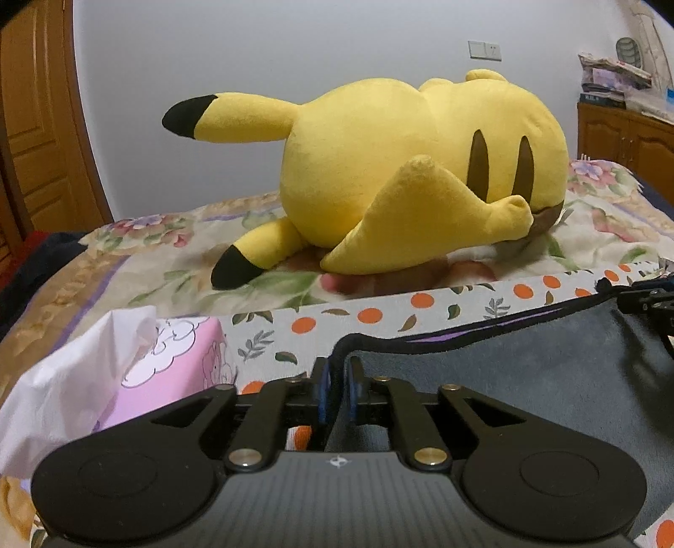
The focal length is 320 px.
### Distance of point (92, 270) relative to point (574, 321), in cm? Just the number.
67.2

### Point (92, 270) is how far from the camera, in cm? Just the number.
42.7

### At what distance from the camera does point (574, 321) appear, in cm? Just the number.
20.3

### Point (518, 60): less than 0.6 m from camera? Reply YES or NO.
NO

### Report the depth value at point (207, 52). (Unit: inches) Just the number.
39.6

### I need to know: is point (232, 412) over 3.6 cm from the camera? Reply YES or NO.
YES

